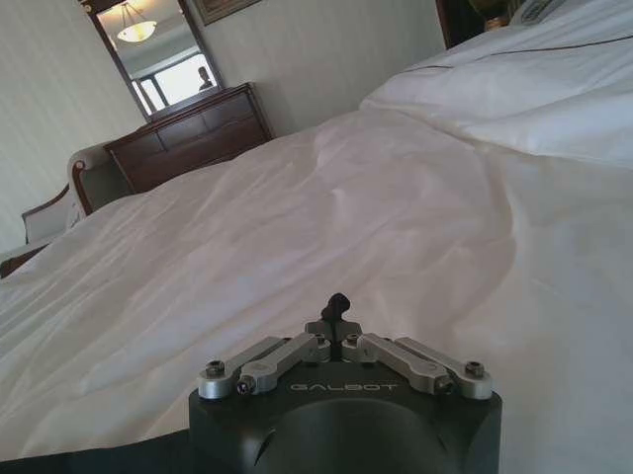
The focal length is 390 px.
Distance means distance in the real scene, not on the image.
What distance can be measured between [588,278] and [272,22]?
10.817ft

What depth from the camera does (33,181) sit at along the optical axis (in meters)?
3.31

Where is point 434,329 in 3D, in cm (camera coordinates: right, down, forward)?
(7.9, 5.8, 25.1)

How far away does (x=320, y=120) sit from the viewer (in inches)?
129.44

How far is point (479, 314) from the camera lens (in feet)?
0.79

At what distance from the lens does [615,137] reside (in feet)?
1.13

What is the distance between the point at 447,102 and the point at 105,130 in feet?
10.55

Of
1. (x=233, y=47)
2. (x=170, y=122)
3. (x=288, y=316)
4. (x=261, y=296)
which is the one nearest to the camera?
(x=288, y=316)

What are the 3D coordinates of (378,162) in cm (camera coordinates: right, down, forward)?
(10.4, -12.3, 61.1)

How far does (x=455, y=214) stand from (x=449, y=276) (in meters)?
0.11

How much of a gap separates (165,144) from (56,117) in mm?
1108

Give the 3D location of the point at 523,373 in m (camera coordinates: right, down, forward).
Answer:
(0.108, 0.068, 0.197)

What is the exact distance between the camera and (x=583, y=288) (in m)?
0.22

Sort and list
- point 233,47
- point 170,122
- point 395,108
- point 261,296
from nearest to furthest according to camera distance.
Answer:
point 261,296, point 395,108, point 170,122, point 233,47

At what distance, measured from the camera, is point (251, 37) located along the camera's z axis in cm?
302.5

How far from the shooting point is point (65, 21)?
288.8 cm

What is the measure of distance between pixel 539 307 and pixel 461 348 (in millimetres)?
51

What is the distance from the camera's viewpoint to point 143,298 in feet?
1.58

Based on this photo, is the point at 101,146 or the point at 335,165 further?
the point at 101,146

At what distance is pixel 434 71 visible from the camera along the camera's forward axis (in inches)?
33.79

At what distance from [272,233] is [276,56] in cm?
298.2

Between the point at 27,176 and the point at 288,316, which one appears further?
the point at 27,176
